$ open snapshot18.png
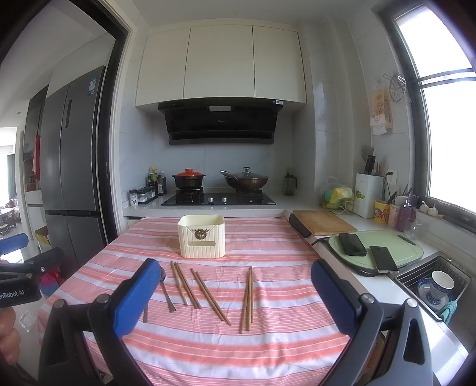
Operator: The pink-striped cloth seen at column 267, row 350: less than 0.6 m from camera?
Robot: Yes.
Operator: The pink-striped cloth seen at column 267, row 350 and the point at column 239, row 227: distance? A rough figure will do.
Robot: 0.69 m.
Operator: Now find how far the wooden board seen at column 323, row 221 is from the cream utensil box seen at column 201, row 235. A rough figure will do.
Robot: 0.54 m.
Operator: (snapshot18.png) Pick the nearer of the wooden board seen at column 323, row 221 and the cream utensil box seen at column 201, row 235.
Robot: The cream utensil box.
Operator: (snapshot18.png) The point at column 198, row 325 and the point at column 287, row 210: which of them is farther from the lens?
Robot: The point at column 287, row 210.
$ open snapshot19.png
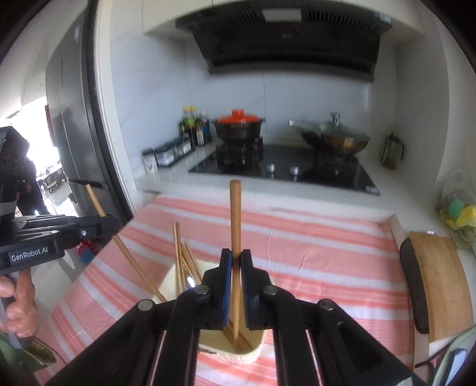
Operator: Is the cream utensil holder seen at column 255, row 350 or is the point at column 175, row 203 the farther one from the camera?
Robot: The point at column 175, row 203.
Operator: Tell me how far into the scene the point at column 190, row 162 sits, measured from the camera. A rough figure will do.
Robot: 0.83 m.
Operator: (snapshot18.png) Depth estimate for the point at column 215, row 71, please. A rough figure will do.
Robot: 1.04 m.
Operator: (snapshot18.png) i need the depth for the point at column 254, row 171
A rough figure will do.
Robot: 1.59 m.
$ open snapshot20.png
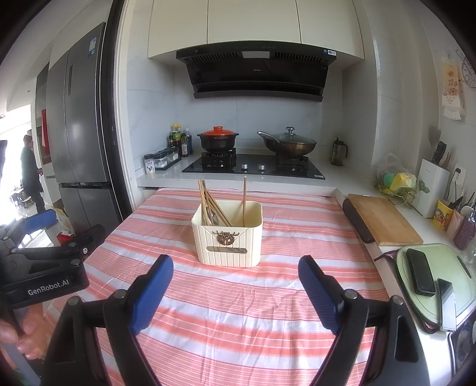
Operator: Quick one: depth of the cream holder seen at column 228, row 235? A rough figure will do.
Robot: 0.40 m.
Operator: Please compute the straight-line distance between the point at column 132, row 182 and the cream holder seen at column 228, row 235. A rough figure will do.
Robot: 0.75 m.
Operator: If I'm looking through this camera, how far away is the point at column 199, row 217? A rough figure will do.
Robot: 0.46 m.
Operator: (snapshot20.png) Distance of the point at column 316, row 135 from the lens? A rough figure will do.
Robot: 1.18 m.
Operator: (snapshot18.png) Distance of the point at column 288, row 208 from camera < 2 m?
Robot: Yes.
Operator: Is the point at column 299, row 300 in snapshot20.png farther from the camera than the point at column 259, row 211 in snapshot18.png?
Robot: No.
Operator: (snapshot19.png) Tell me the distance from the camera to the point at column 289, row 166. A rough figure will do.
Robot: 0.71 m.
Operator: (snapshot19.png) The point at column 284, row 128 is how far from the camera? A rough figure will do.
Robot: 0.95 m.
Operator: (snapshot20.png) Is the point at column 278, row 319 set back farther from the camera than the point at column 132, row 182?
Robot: No.
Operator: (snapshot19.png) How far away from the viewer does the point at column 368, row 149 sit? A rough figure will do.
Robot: 0.81 m.
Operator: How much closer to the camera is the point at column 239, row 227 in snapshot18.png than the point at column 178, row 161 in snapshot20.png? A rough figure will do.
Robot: 0.24 m.
